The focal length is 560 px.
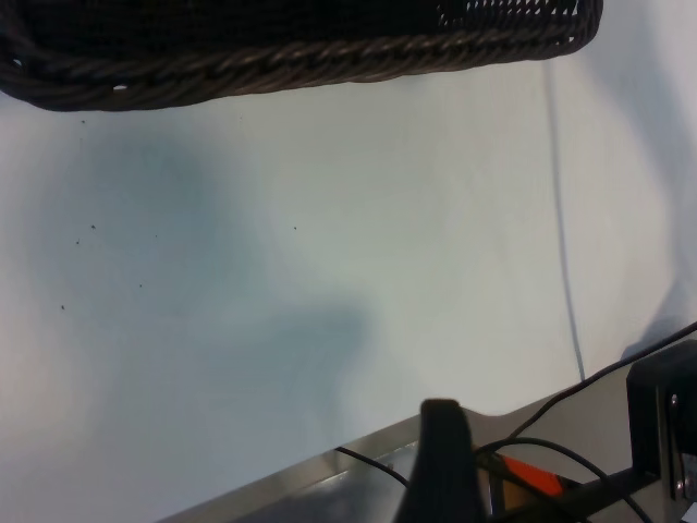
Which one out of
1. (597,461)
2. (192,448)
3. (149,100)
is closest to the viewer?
(149,100)

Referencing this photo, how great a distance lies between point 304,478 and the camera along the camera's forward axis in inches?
13.89

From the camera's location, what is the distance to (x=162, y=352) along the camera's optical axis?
22.8 centimetres

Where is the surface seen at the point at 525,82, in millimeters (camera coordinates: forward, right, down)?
(315, 94, -92)

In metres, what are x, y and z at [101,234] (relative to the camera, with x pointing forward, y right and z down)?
(0.213, -0.095, -0.005)

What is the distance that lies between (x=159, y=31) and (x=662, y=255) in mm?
347

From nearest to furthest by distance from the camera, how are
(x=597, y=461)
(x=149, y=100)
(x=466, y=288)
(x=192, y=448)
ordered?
(x=149, y=100)
(x=192, y=448)
(x=466, y=288)
(x=597, y=461)

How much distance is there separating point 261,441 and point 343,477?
0.13m

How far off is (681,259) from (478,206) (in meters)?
0.19

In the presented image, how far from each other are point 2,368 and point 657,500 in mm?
342

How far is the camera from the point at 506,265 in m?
0.32

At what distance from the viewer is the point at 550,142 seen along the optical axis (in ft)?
1.08

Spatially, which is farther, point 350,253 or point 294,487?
point 294,487

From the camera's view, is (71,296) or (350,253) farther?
(350,253)

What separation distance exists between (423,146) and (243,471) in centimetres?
17.5

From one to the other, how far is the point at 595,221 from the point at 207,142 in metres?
0.25

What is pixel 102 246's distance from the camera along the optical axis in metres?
0.21

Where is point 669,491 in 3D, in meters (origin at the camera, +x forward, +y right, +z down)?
(0.334, 0.184, 0.144)

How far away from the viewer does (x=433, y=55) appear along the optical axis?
0.748 feet

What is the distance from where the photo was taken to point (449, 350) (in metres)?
0.30

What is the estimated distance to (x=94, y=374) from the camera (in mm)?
216

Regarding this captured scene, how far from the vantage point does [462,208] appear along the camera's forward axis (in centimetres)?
30.0

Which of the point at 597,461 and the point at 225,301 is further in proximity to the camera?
the point at 597,461
